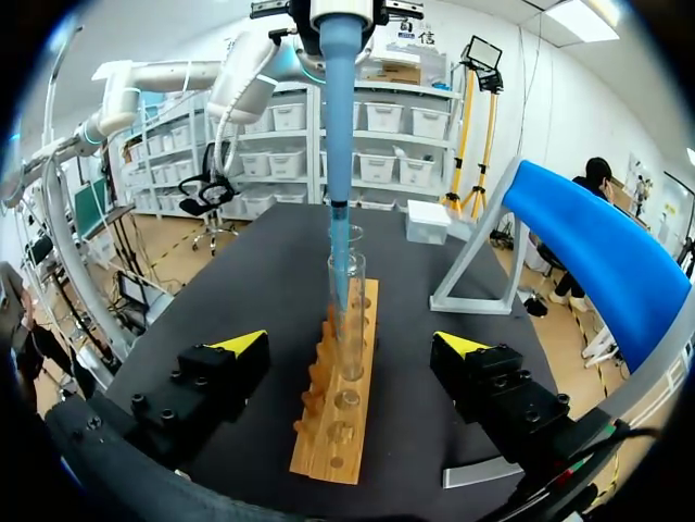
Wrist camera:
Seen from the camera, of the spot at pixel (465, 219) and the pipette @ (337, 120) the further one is the spot at pixel (465, 219).
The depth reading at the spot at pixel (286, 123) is 1657 millimeters.
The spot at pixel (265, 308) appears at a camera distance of 357 millimeters.
